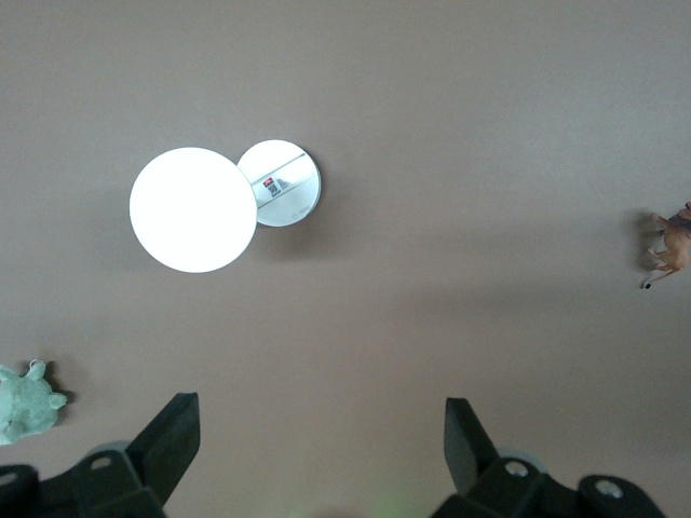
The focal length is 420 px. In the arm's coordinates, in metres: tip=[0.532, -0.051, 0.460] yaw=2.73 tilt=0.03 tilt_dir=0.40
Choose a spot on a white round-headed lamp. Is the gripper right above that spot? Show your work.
White round-headed lamp: at (192, 204)
Where the gripper would land: (347, 272)
Gap right in the image ≈ -0.139 m
Gap up in the image ≈ 0.095 m
Image right, in the arm's axes = (cos(yaw), sin(yaw)) = (cos(2.73), sin(2.73)) = (-0.916, 0.400)
Image up, in the arm's axes = (-sin(yaw), cos(yaw)) = (-0.400, -0.916)
Move = gap right × image right + gap up × image up = -0.139 × (-0.916, 0.400) + 0.095 × (-0.400, -0.916) = (0.089, -0.143) m
Target = tip + move = (0.532, -0.051) + (0.089, -0.143) = (0.621, -0.194) m
Length of the move = √(0.089² + (-0.143)²) = 0.168 m
Lined up (within 0.02 m)? 0.168 ≥ 0.02, so no
